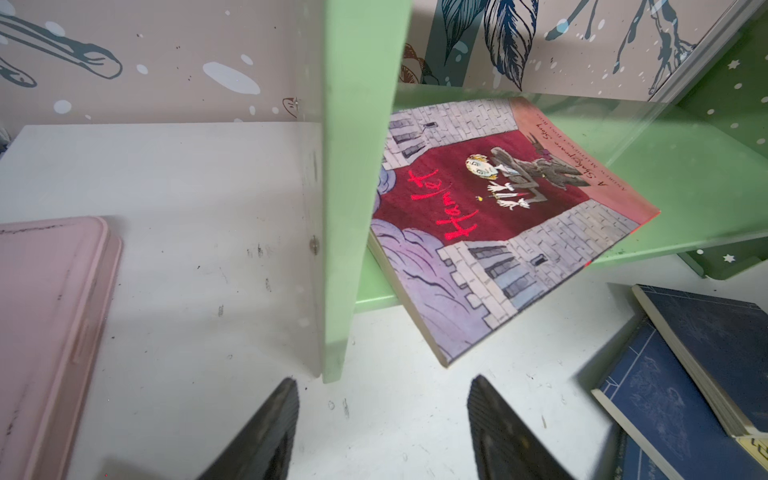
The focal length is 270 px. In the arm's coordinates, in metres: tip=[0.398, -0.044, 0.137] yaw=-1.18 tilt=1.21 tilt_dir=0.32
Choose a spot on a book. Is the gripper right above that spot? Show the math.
Book: pixel (500, 209)
Going straight down, the gripper lands at: (352, 440)
Offset right in the picture: about 0.066 m
Offset up in the picture: about 0.085 m
Picture right, in the arm's axes = (cos(yaw), sin(yaw)) = (cos(-1.18), sin(-1.18)) = (0.381, -0.925)
Picture up, in the arm's axes = (-sin(yaw), cos(yaw)) = (0.925, 0.381)
Move = offset right * picture right + offset up * picture up = 0.066 * (0.381, -0.925) + 0.085 * (0.925, 0.381) = (0.104, -0.029) m
Goal = tip + move = (0.398, -0.044) + (0.104, -0.029) = (0.502, -0.073) m
Distance to move = sqrt(0.104^2 + (-0.029)^2) = 0.108 m
Lined up (within 0.02 m)? 0.108 >= 0.02, so no
